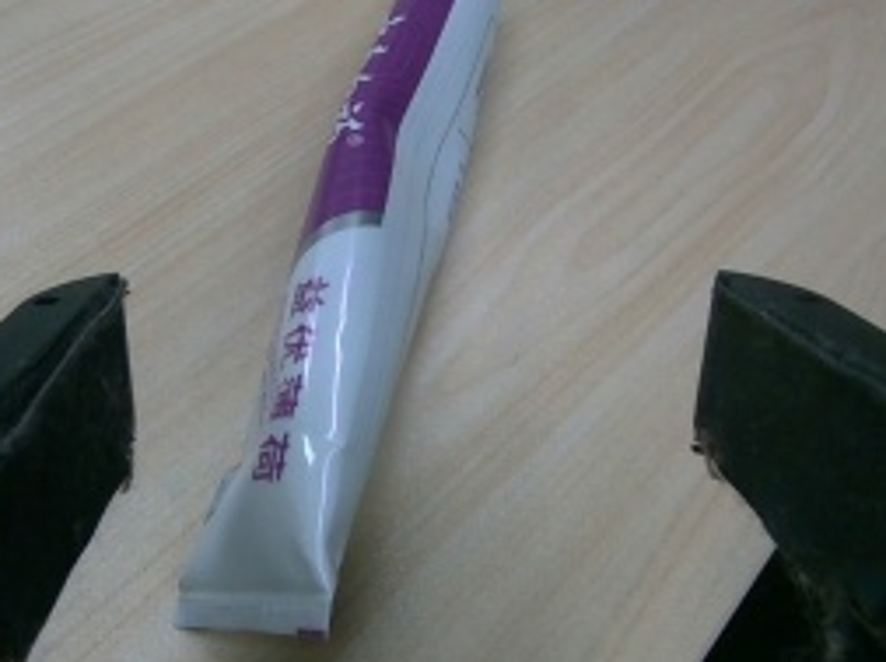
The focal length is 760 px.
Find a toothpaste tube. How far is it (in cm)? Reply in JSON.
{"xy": [369, 274], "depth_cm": 14.1}
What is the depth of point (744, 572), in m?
0.14
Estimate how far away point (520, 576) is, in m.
0.14
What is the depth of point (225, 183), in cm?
19.5
